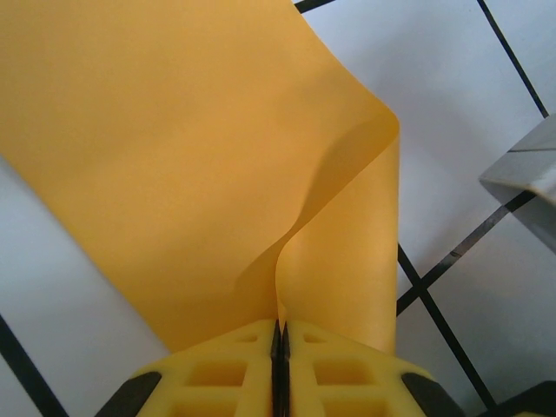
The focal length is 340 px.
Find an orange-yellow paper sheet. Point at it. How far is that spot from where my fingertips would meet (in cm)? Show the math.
Where the fingertips would meet: pixel (281, 335), depth ≈ 9.4 cm
Orange-yellow paper sheet: pixel (197, 141), depth ≈ 9.6 cm
Forward = object depth − fingertip depth = 9.6 − 9.4 = 0.2 cm
Right of the fingertips ≈ -2.3 cm
Down from the fingertips ≈ -5.4 cm
Total distance = √(forward² + right² + down²) = √(0.2² + (-2.3)² + (-5.4)²) = 5.9 cm
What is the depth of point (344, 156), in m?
0.110
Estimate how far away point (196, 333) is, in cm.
8.8
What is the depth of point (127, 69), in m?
0.093
